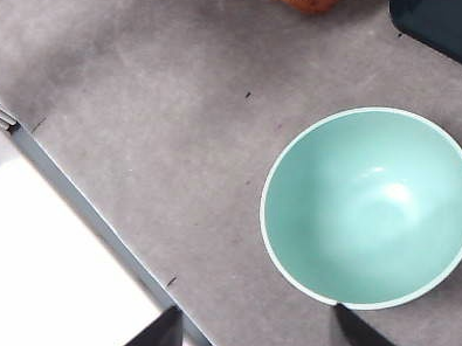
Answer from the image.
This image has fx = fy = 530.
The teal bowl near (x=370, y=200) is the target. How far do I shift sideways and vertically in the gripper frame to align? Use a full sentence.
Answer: The alignment correction needed for the teal bowl near (x=370, y=200) in the tool frame is 77 millimetres right and 57 millimetres down.
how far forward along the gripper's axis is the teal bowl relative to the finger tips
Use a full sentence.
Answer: The along-axis distance from the fingertips to the teal bowl works out to 220 millimetres.
